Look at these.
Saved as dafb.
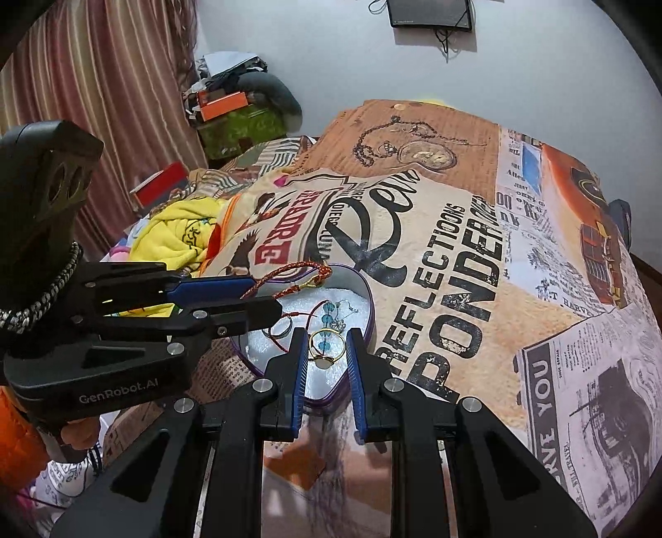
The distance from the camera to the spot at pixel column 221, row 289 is 5.9 in.
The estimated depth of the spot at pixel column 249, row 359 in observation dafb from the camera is 6.1 in.
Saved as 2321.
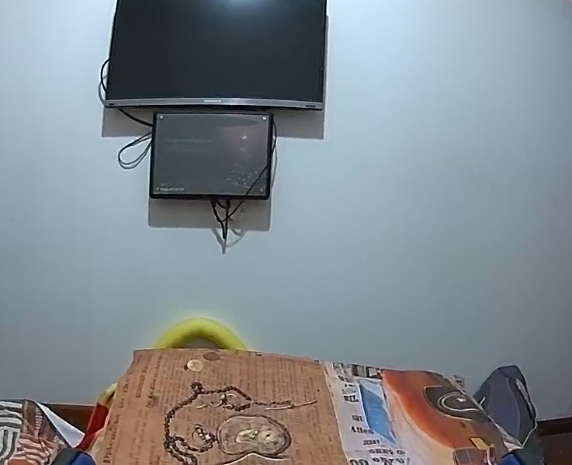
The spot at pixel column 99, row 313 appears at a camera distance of 63.2 in.
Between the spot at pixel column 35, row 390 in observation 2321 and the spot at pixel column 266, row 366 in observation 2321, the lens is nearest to the spot at pixel column 266, row 366 in observation 2321.
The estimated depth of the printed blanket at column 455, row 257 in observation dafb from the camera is 7.8 in.
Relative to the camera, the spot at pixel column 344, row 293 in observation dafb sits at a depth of 7.2 in.
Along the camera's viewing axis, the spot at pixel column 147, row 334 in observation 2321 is 64.1 in out.
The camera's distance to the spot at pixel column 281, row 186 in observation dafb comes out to 20.2 in.
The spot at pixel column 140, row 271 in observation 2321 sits 63.6 in from the camera.
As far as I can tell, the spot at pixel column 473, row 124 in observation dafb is 19.4 in from the camera.
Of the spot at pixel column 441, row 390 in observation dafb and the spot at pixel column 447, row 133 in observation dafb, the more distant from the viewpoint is the spot at pixel column 447, row 133 in observation dafb.
